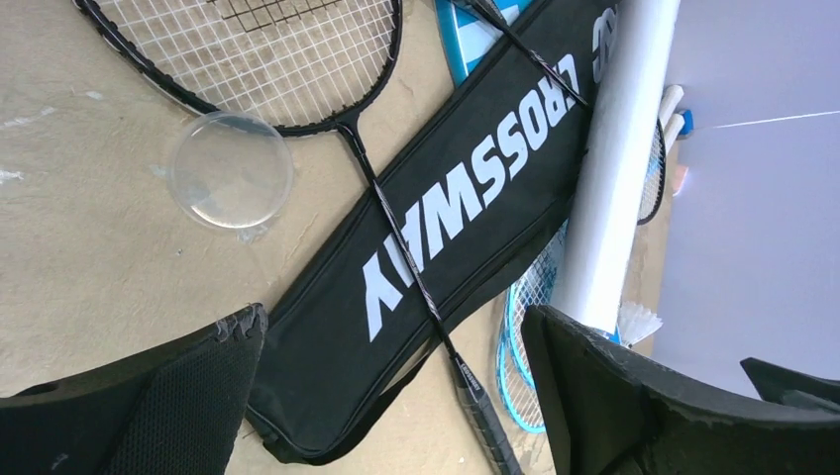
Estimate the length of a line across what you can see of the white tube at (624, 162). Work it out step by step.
Real size ~ 6.2 cm
Edges: (589, 155), (647, 167)
Size in the image = sqrt((647 - 589)**2 + (167 - 155)**2) = 59 px
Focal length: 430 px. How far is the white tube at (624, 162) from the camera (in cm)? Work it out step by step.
Distance from the camera = focal length * real size / size in the image = 430 * 6.2 / 59 = 45.2 cm
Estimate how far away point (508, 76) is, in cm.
39.0
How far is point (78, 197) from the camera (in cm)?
19.0
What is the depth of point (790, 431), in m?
0.048
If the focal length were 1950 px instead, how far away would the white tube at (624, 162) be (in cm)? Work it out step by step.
Distance from the camera = focal length * real size / size in the image = 1950 * 6.2 / 59 = 204.9 cm
